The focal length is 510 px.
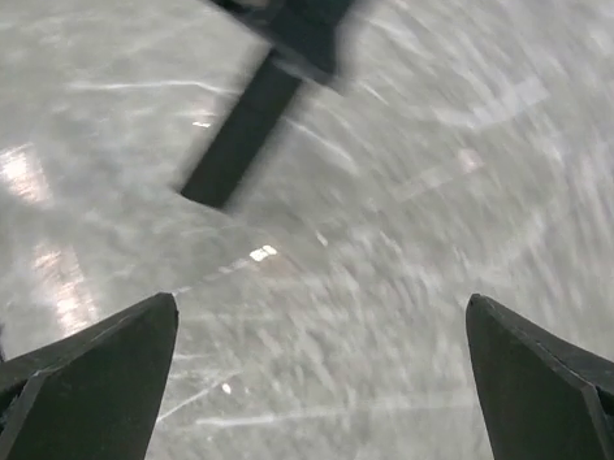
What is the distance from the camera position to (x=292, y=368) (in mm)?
407

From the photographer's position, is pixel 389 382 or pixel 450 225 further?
pixel 450 225

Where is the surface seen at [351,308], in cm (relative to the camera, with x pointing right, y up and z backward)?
(3.8, -6.6, -42.5)

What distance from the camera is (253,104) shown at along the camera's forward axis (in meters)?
0.271

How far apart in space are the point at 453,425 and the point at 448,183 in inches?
8.34

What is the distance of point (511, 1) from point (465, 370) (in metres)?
0.384

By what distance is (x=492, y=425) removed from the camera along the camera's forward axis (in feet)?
0.402

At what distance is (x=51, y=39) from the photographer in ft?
1.474

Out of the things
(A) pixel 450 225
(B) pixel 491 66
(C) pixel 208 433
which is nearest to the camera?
(C) pixel 208 433

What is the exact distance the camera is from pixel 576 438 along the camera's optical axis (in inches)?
3.03

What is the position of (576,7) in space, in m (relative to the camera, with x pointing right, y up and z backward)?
(0.293, 0.243, -0.541)

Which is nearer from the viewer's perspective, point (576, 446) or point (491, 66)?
point (576, 446)

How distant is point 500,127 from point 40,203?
16.20 inches

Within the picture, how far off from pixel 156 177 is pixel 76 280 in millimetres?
102

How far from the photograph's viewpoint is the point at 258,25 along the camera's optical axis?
22.6 centimetres

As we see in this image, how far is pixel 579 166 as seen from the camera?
0.491 m

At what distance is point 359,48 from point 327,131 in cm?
9.4

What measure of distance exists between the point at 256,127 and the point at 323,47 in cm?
5.5

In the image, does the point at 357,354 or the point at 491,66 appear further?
the point at 491,66

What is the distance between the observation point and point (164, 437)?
0.382 metres

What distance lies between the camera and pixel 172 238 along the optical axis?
0.420 meters

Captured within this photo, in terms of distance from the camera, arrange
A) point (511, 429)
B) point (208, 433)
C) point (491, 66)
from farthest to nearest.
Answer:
point (491, 66)
point (208, 433)
point (511, 429)

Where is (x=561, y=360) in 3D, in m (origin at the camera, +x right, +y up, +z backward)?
(0.047, -0.024, -0.090)
